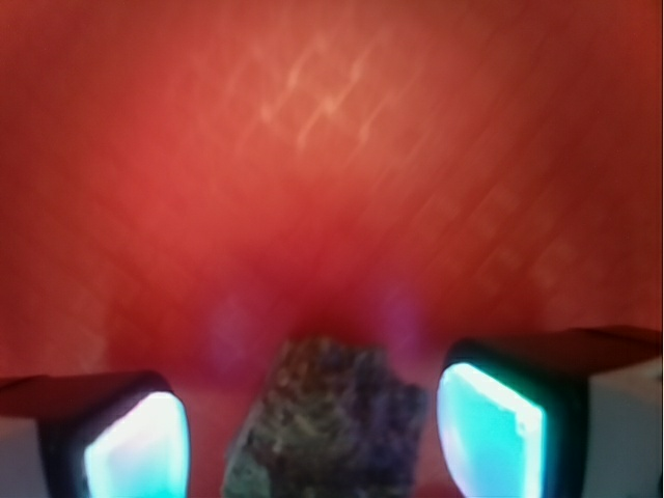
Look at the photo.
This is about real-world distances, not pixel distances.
Between the point at column 280, row 436 and the point at column 598, row 118, the distance is 8.2 centimetres.
The camera sees the point at column 598, row 118 at a depth of 6.3 centimetres.
From the viewpoint of this photo, the point at column 605, row 194 is 6.5 centimetres away.
The camera sees the point at column 563, row 21 at a depth of 6.0 centimetres.
The depth of the point at column 364, row 407 is 5.1 centimetres.
The photo places the point at column 605, row 201 at a depth of 6.5 centimetres.
The distance between the lens and the point at column 280, row 436 is 4.9 centimetres.
